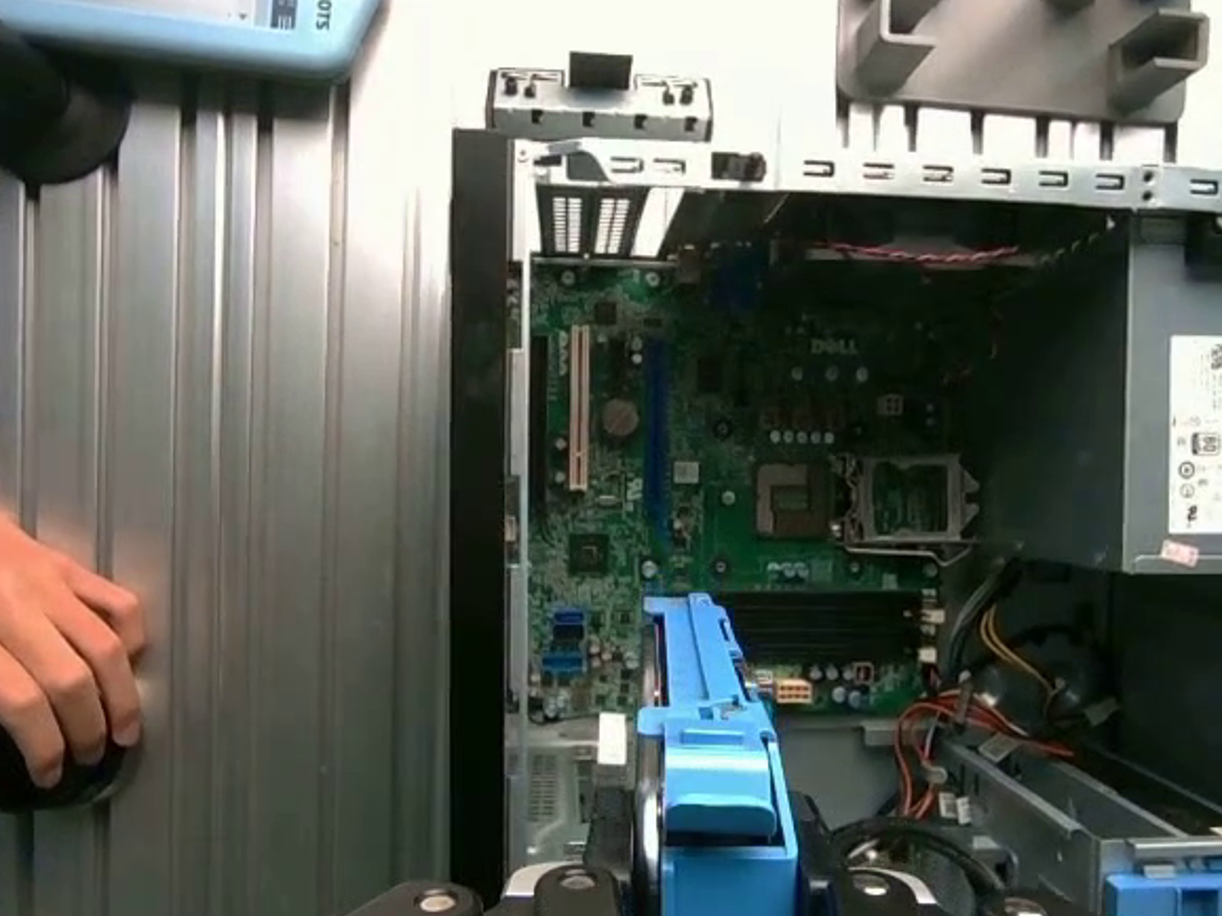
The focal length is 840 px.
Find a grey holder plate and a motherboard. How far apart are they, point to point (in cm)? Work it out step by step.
Grey holder plate: at (1090, 51), depth ≈ 47.4 cm
Motherboard: at (743, 416), depth ≈ 45.2 cm
Offset in the image plane ≈ 29.4 cm
Depth offset = 47.4 − 45.2 = 2.2 cm
Total distance = √(offset in the image plane² + depth offset²) = √(29.4² + 2.2²) = 29.5 cm
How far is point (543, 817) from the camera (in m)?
0.362
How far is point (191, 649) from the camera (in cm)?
45.0
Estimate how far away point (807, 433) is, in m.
0.453
